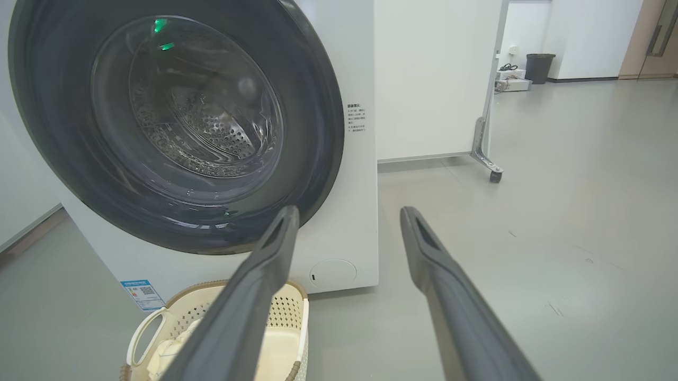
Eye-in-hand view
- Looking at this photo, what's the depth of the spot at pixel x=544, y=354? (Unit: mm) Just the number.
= 508
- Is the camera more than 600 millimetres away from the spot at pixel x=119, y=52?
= No
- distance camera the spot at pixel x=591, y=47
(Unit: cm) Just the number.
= 223.1
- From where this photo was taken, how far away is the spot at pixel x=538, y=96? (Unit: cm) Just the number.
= 221.4
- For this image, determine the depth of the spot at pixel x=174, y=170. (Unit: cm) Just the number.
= 48.3
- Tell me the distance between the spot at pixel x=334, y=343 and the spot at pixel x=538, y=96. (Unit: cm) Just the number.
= 272.8
